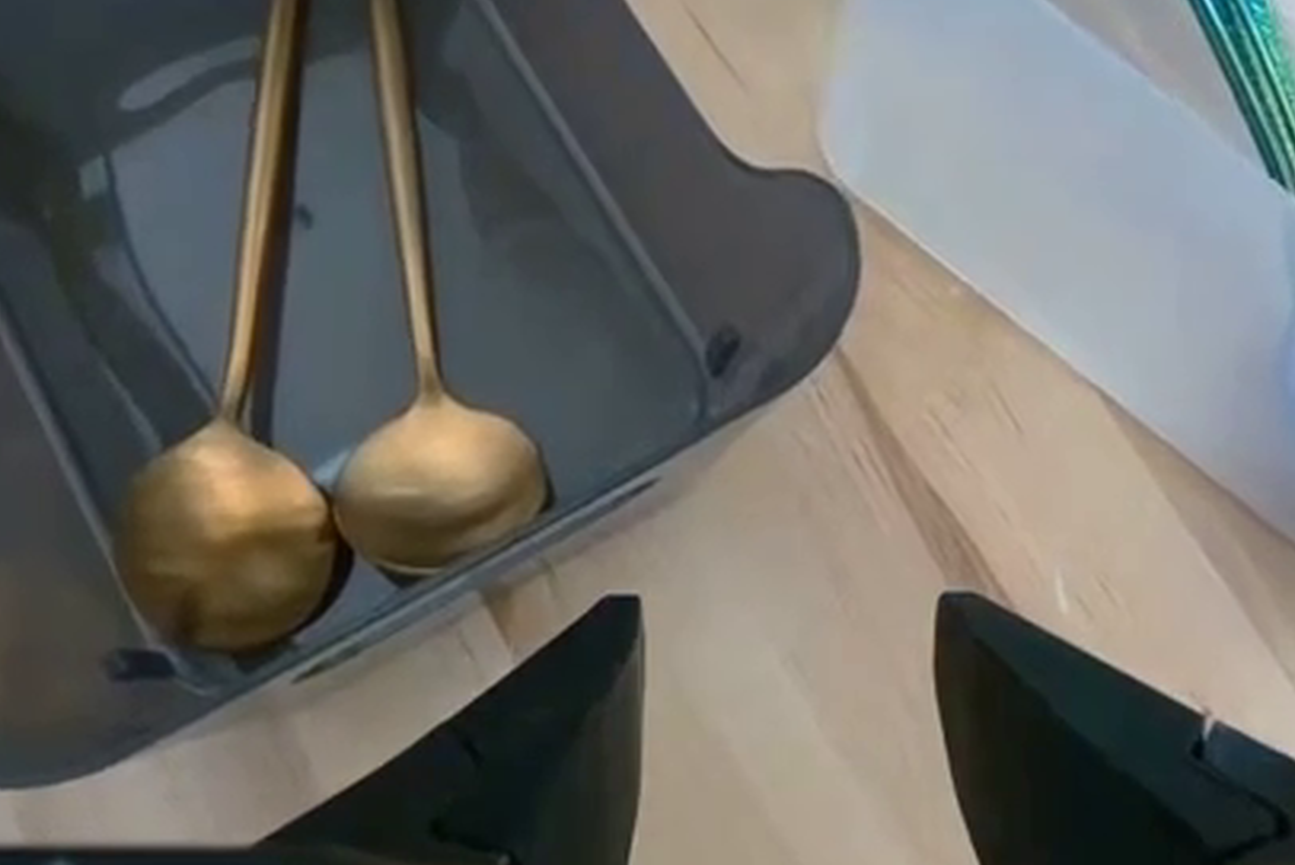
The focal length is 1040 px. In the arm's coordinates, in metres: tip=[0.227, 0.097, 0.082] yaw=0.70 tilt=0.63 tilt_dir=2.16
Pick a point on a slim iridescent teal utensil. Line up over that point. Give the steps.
Slim iridescent teal utensil: at (1264, 65)
Spot straight below the gripper: (722, 680)
Error right in the picture: about 0.123 m
Error up in the picture: about 0.135 m
Picture right, in the arm's axes = (cos(yaw), sin(yaw)) = (cos(0.70), sin(0.70)) = (0.765, 0.644)
Picture up, in the arm's axes = (-sin(yaw), cos(yaw)) = (-0.644, 0.765)
Move = error right * picture right + error up * picture up = 0.123 * (0.765, 0.644) + 0.135 * (-0.644, 0.765) = (0.007, 0.182) m
New position = tip + move = (0.227, 0.097) + (0.007, 0.182) = (0.234, 0.279) m
Length of the move = sqrt(0.007^2 + 0.182^2) = 0.182 m
Lined up before the move (within 0.02 m)? 0.182 >= 0.02, so no
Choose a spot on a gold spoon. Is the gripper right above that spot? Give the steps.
Gold spoon: at (441, 480)
Spot straight below the gripper: (722, 680)
Error right in the picture: about -0.052 m
Error up in the picture: about 0.033 m
Picture right, in the arm's axes = (cos(yaw), sin(yaw)) = (cos(0.70), sin(0.70)) = (0.765, 0.644)
Picture up, in the arm's axes = (-sin(yaw), cos(yaw)) = (-0.644, 0.765)
Move = error right * picture right + error up * picture up = -0.052 * (0.765, 0.644) + 0.033 * (-0.644, 0.765) = (-0.061, -0.008) m
New position = tip + move = (0.227, 0.097) + (-0.061, -0.008) = (0.166, 0.089) m
Length of the move = sqrt((-0.061)^2 + (-0.008)^2) = 0.062 m
Lined up (within 0.02 m)? 0.062 >= 0.02, so no
